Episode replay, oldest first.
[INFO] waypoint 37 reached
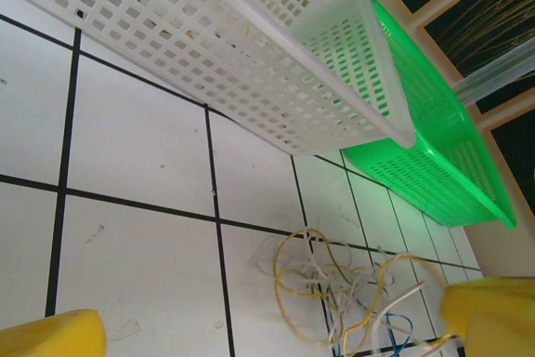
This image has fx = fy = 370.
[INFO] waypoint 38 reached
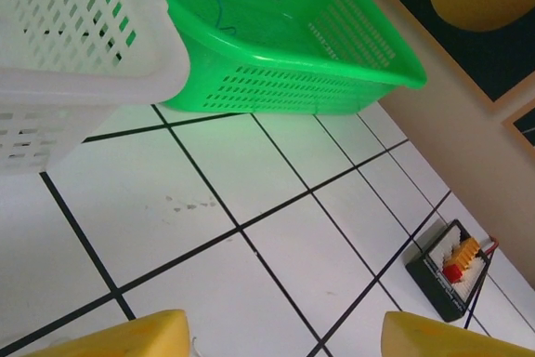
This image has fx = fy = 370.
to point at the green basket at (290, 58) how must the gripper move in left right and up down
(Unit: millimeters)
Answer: 5 millimetres to the right, 45 millimetres up
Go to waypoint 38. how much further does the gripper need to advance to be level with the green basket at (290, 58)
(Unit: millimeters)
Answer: around 198 millimetres
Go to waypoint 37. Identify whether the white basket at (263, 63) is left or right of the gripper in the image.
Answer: left
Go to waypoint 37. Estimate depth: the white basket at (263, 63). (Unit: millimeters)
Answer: around 235 millimetres
